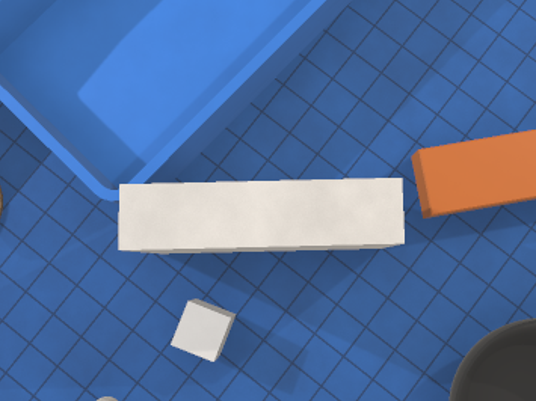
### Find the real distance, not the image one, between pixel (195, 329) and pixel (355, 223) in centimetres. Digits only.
16.9

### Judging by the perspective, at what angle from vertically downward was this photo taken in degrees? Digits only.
7

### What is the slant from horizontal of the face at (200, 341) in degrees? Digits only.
0

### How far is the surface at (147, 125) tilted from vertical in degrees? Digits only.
90

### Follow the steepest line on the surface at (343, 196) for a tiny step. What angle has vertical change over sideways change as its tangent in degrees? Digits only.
0

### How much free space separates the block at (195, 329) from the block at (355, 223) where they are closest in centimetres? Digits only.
3.9

